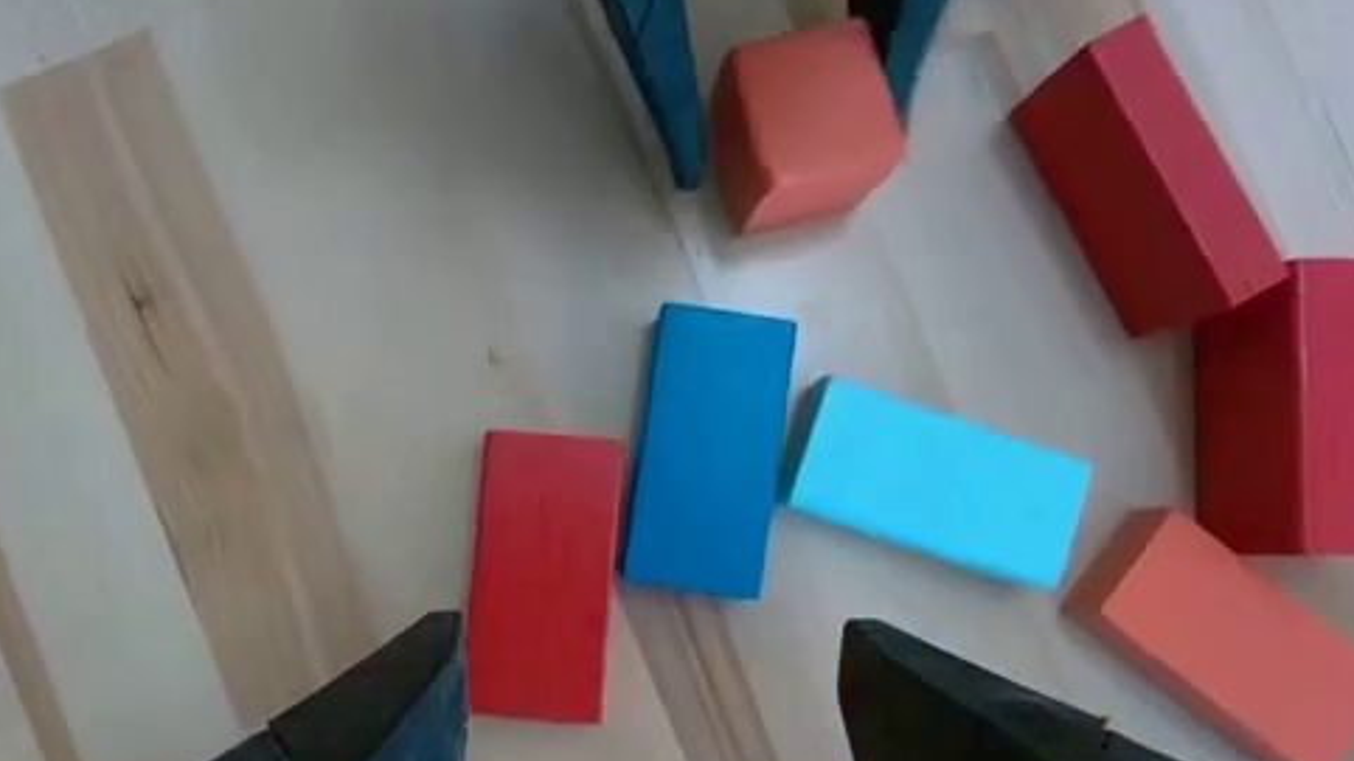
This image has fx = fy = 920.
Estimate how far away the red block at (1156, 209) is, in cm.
18.9
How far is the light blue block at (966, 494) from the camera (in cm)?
19.4
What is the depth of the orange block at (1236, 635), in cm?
19.5
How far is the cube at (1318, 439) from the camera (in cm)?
18.1
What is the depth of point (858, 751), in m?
0.101
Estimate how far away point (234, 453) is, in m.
0.206
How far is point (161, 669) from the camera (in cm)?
20.5
